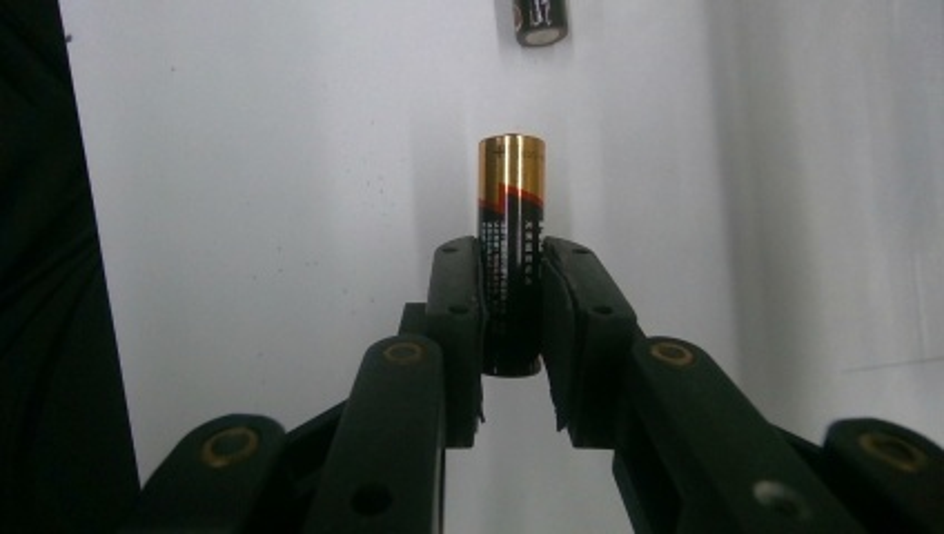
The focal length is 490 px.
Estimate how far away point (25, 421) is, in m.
0.220
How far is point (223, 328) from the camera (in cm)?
14.2
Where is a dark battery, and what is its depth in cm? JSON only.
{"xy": [539, 34], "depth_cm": 12.8}
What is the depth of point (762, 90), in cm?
13.8
